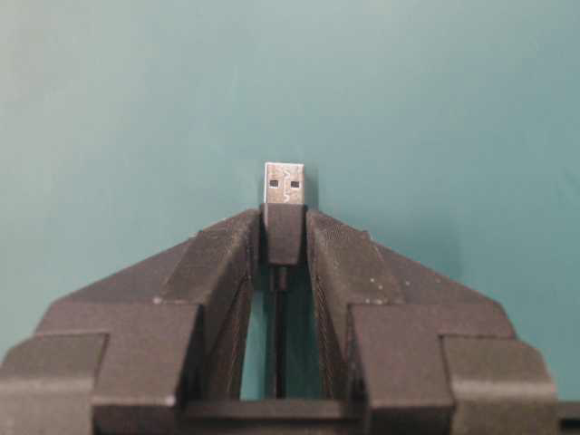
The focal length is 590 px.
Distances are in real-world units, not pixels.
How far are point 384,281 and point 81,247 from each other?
7.9cm

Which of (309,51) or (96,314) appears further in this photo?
(309,51)

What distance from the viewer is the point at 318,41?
0.151m

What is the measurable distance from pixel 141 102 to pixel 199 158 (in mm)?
19

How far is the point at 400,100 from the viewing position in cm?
15.2

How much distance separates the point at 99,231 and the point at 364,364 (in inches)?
3.52

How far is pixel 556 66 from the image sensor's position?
159mm

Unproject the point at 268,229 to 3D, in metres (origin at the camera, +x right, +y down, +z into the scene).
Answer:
(-0.005, 0.001, 0.159)

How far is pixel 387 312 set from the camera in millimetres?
81

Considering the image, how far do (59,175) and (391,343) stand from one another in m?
0.097

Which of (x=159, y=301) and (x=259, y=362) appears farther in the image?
(x=259, y=362)

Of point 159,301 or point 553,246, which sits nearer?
point 159,301

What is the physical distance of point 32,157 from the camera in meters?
0.139

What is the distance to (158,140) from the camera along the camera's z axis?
14.3 cm

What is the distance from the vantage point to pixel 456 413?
2.57 inches

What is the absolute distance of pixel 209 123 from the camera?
0.145m

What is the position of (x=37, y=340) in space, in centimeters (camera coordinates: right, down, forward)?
(-3.1, 1.4, 7.2)
